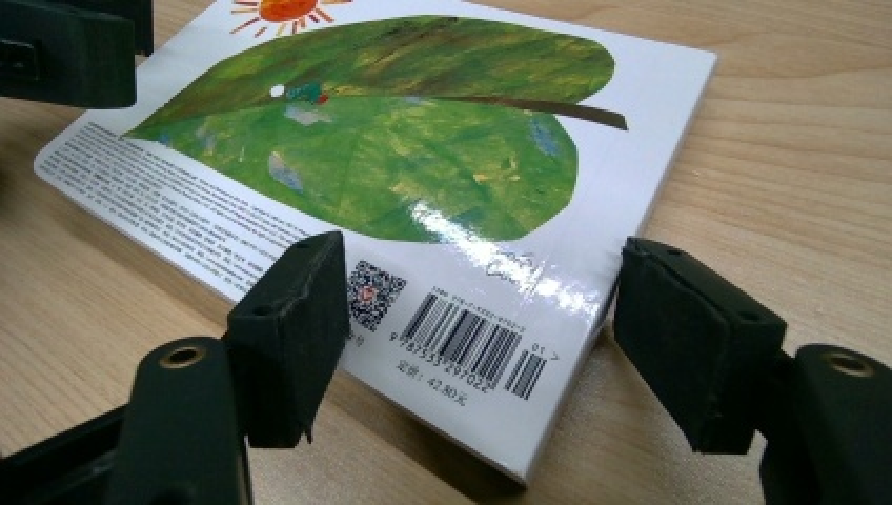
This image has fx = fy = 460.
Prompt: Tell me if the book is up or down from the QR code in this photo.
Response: Up

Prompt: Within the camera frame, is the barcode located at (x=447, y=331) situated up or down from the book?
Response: Down

